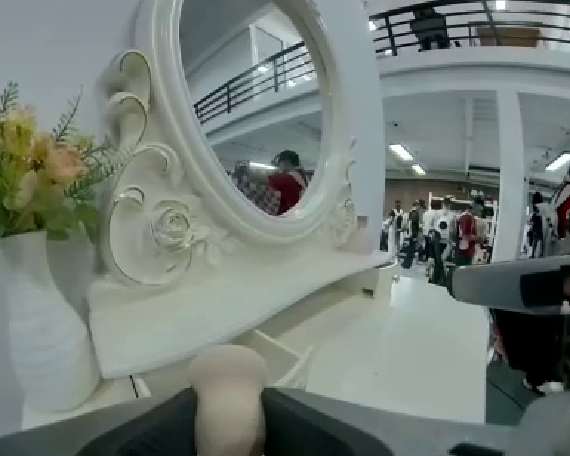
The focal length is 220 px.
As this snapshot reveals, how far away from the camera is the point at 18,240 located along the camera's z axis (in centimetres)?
11.0

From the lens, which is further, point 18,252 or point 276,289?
point 276,289

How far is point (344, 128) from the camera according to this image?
64.1 cm

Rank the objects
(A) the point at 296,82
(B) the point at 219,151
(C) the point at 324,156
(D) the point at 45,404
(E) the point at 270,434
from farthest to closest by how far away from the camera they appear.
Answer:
1. (B) the point at 219,151
2. (A) the point at 296,82
3. (C) the point at 324,156
4. (D) the point at 45,404
5. (E) the point at 270,434

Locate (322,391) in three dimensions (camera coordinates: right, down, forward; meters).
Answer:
(0.056, 0.192, 0.230)

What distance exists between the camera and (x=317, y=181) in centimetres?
60.8

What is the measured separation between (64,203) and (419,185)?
6203 mm

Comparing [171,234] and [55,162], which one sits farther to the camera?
[171,234]

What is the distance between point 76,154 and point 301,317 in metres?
0.431

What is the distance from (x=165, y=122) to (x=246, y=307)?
25.8 cm

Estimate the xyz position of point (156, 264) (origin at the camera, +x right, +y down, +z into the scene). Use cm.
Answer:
(-16.6, 4.2, 25.6)

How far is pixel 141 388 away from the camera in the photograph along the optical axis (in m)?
0.121

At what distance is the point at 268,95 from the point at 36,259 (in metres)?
4.628

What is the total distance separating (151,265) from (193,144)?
0.567 ft

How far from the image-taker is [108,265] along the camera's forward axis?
21.2 cm

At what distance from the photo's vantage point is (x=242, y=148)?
4.760 metres

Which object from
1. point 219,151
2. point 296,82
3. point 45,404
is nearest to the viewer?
point 45,404

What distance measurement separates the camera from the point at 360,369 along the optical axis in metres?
0.279

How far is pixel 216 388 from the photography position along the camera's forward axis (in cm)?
7.7

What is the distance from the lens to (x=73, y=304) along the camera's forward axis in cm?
17.7

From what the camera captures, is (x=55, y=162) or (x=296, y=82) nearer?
(x=55, y=162)

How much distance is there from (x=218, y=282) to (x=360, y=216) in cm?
47.3

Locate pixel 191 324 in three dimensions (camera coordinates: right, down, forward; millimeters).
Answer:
(-95, 100, 203)
